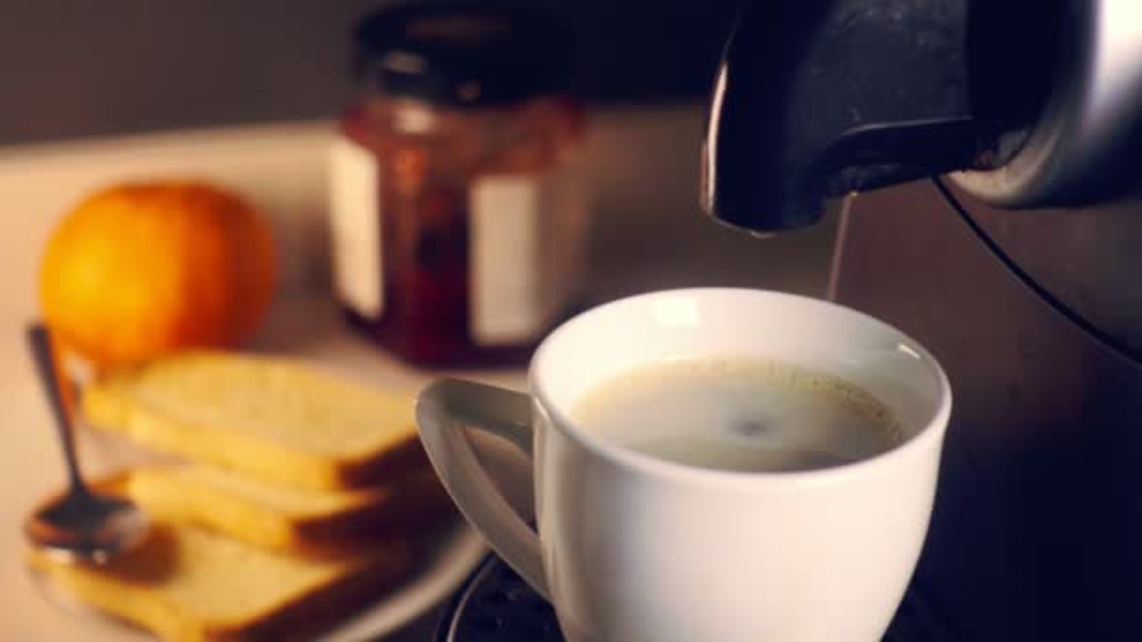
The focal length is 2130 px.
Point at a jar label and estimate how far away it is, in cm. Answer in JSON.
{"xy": [355, 228], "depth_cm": 62.2}
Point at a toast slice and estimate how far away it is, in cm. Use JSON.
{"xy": [260, 419], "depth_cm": 58.4}
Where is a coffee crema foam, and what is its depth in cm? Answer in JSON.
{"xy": [740, 413], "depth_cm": 42.2}
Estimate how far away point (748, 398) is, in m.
0.426
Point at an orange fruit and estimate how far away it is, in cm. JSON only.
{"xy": [156, 271], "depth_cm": 60.4}
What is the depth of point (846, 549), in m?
0.388
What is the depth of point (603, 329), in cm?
42.3
